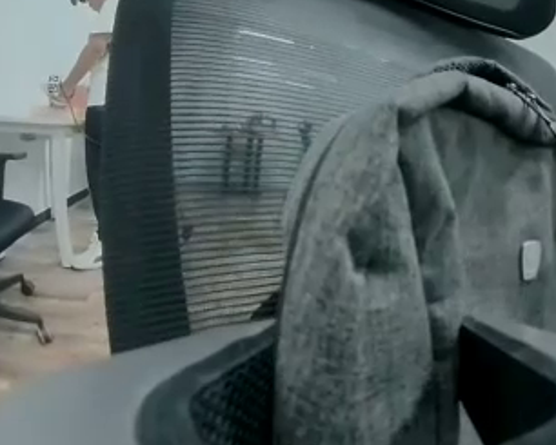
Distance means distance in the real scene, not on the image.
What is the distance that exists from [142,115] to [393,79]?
7.62 inches

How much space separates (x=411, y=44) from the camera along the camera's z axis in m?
0.20

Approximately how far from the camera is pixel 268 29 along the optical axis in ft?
0.61

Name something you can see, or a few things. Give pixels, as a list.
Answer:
- mesh backrest (193, 126)
- grey bag (391, 324)

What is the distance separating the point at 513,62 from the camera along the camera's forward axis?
0.21 m

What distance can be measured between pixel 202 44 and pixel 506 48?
0.34 m

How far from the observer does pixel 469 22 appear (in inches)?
7.90

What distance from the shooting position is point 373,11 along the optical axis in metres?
0.20

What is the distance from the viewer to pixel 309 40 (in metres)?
0.19

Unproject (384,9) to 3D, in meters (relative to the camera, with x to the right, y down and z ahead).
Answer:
(0.086, -0.201, 0.200)

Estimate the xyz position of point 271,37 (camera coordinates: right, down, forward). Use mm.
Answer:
(-13, -138, 186)

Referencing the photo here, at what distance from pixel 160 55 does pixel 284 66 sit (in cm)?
8.6

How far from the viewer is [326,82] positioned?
0.19 meters

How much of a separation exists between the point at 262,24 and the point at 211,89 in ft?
0.22

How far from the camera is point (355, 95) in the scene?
0.646 ft
